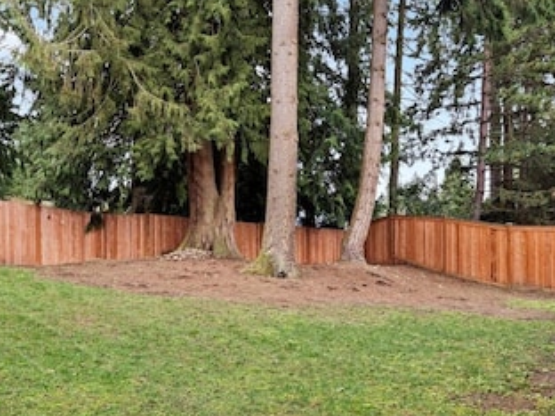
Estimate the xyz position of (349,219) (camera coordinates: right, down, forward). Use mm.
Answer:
(1744, 279, 16023)

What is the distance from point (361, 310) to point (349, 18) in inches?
351

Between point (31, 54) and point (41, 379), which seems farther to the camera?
point (31, 54)

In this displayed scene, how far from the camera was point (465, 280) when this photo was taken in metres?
14.4

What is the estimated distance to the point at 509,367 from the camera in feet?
17.6

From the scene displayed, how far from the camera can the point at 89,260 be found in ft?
41.6

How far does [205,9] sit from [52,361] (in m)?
8.32

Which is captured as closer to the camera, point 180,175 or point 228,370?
point 228,370

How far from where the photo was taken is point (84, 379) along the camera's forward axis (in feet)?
15.4

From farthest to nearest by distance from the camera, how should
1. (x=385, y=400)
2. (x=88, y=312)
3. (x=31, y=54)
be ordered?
(x=31, y=54) → (x=88, y=312) → (x=385, y=400)

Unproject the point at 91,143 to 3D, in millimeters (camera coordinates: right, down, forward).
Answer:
(-3426, -1202, 12600)

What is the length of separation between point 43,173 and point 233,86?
4.15m

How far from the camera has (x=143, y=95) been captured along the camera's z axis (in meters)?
11.5

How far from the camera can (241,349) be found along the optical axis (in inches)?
226

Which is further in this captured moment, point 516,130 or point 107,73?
point 516,130

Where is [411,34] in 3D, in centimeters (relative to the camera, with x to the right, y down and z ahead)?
(376, -484, 1849)

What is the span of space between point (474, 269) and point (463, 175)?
5469mm

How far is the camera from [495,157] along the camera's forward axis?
1725 centimetres

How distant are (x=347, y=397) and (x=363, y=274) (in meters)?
7.75

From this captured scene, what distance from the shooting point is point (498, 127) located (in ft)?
60.1

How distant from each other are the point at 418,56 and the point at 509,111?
296 cm

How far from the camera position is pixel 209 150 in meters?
13.0

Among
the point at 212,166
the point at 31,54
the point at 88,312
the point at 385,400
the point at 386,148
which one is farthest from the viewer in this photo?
the point at 386,148
